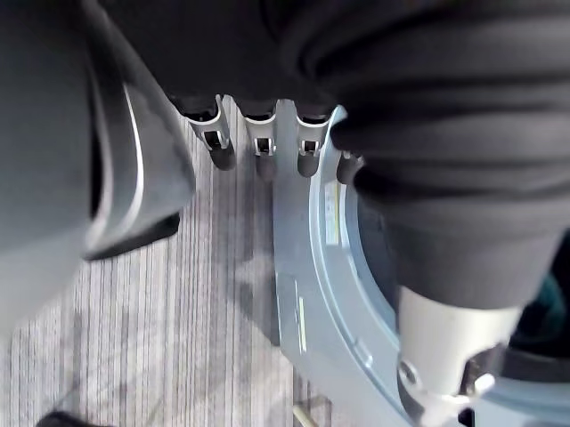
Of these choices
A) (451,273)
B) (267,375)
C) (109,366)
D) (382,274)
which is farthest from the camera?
(267,375)

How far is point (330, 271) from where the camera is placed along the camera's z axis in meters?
0.418

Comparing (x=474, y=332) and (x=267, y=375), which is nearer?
(x=474, y=332)

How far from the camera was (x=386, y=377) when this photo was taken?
0.325 meters

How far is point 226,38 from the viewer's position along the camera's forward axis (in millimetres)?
67

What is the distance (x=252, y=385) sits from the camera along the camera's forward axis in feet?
1.941

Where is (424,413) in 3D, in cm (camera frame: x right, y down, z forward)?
(4.0, 5.9, 8.3)

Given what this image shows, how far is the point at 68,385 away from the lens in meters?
0.455

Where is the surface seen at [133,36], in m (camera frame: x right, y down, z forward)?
(-0.041, -0.047, 0.068)

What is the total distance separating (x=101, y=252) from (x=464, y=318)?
0.140 meters

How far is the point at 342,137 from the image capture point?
6.8 centimetres

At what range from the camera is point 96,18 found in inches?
3.31

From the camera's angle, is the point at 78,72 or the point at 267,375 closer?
the point at 78,72

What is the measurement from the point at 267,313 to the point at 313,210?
11.34 inches

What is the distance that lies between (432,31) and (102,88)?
97 millimetres

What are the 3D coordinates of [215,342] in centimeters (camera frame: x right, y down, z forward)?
(-16.2, 25.2, 56.1)

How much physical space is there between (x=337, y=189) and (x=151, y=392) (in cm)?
50.9

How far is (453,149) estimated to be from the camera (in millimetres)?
51

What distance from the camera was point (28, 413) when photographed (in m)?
0.429

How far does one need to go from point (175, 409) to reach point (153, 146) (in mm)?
596

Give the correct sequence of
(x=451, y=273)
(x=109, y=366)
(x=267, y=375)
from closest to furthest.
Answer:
(x=451, y=273) < (x=109, y=366) < (x=267, y=375)

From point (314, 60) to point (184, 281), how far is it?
54.8 centimetres

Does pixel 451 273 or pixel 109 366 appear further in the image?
pixel 109 366
